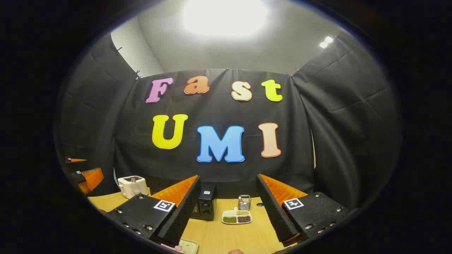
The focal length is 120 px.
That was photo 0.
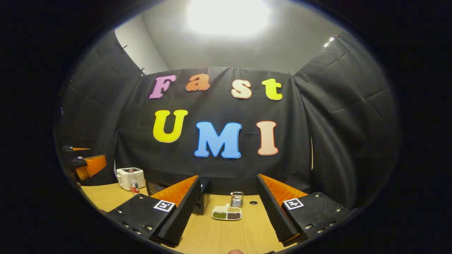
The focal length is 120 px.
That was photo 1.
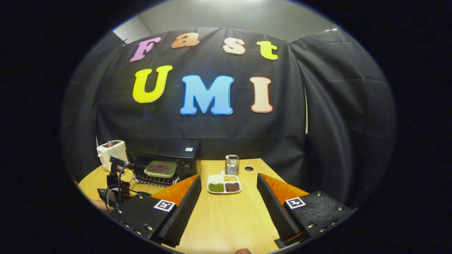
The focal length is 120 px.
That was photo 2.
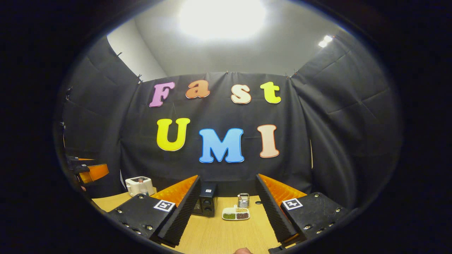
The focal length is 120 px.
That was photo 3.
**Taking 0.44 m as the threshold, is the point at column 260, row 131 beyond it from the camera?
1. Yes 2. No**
1

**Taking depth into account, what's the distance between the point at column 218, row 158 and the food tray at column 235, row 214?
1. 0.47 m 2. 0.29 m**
1

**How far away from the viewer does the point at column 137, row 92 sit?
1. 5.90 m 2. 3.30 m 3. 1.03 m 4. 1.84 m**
3

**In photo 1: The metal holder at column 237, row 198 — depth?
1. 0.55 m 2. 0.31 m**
1

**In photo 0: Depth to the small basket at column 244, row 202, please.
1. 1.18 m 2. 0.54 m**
2

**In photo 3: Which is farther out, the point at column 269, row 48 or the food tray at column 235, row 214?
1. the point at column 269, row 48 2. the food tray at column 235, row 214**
1

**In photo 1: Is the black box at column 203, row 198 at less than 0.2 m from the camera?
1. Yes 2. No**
2

